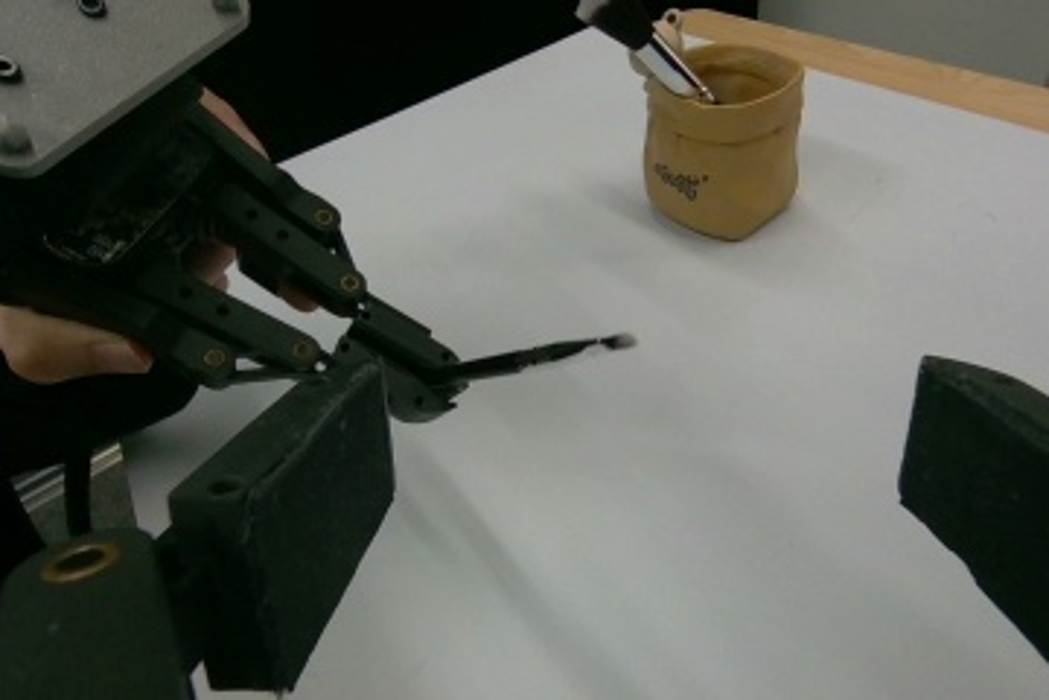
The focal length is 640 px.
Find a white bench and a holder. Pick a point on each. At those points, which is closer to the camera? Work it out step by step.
White bench: pixel (791, 409), depth ≈ 25.9 cm
Holder: pixel (721, 138), depth ≈ 30.0 cm
Comparison: 25.9 < 30.0
Closer: white bench
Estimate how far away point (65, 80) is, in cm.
12.3
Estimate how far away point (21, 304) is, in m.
0.156
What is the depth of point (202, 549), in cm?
6.2
